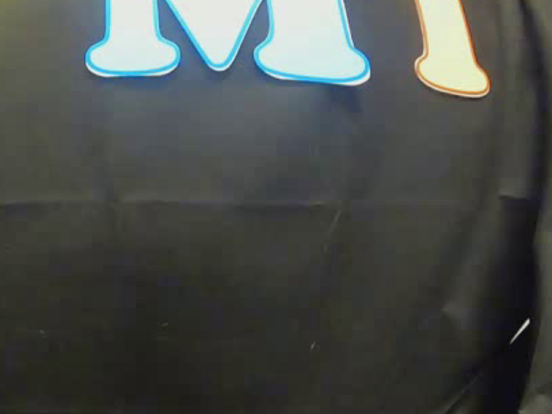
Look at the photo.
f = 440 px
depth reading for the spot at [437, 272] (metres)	0.713
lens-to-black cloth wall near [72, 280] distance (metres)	0.504
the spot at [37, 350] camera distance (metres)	0.502
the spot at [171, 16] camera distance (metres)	0.483
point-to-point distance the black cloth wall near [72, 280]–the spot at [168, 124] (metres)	0.254
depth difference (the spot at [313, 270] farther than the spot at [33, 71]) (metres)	0.162
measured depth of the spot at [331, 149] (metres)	0.577
